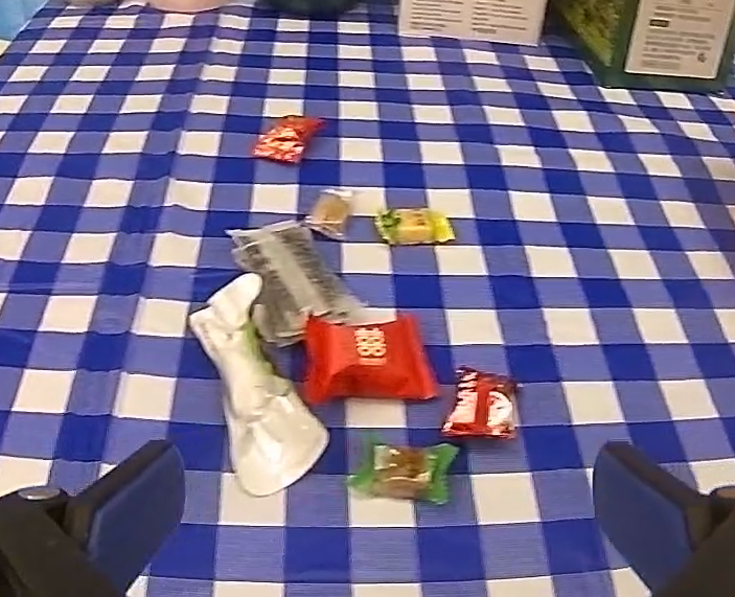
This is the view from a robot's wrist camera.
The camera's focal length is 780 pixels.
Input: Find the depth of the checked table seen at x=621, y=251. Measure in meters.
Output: Approximately 0.473 m.
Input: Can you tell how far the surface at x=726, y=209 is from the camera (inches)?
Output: Approximately 20.4 in.
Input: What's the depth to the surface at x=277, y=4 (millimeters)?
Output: Approximately 696 mm.
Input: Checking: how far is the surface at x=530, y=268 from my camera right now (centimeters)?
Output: Approximately 45.5 cm.
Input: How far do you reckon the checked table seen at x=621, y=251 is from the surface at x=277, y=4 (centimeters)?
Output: Approximately 41.4 cm.
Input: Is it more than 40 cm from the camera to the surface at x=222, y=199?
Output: Yes.
